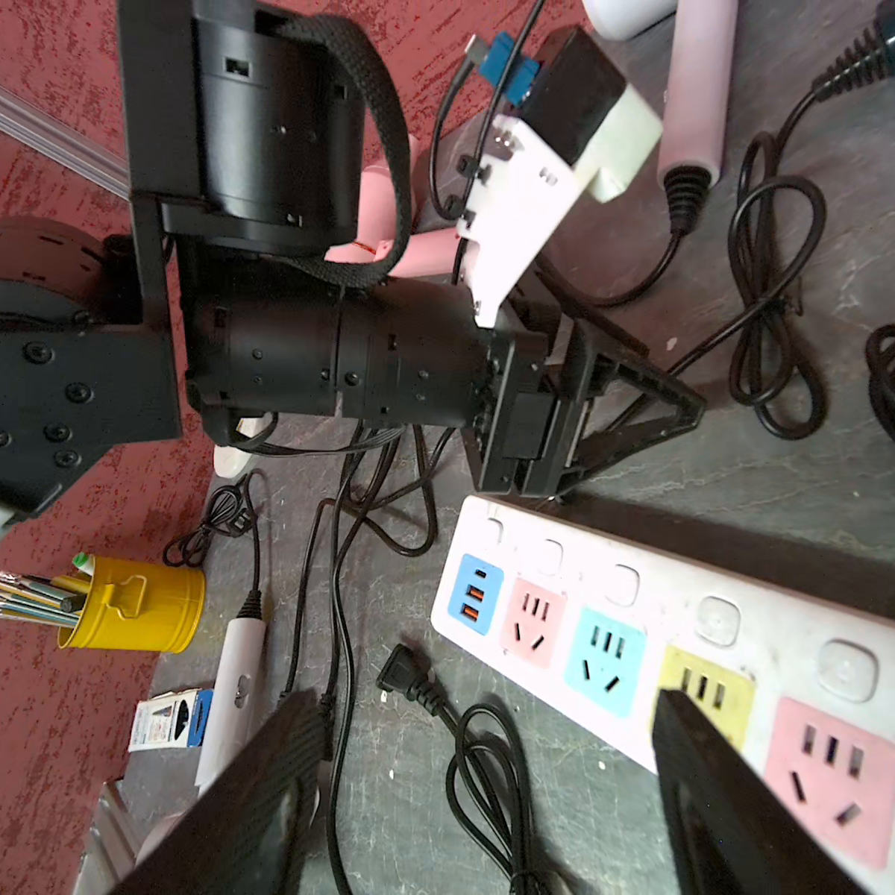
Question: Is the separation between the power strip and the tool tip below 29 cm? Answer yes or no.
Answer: Yes.

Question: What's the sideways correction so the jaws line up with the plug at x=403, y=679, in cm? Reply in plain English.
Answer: Lining my fingers up with the plug at x=403, y=679 takes a sideways move of 5.5 cm to the left.

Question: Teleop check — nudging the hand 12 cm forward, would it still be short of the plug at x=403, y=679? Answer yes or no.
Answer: Yes.

